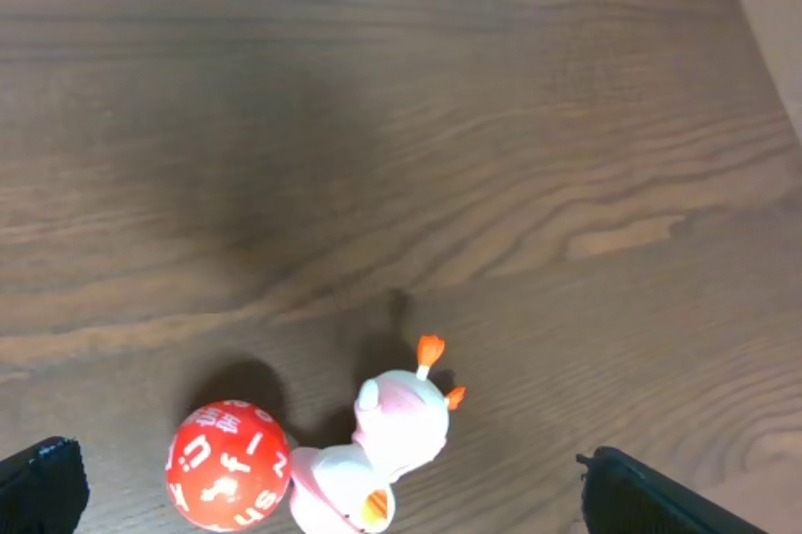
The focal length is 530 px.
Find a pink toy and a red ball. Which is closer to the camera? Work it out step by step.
Pink toy: pixel (343, 474), depth ≈ 27.5 cm
Red ball: pixel (227, 467), depth ≈ 24.6 cm
Compare the depths: 24.6 < 27.5
Answer: red ball
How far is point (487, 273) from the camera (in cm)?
37.2
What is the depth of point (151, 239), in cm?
32.5
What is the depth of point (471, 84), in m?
0.404
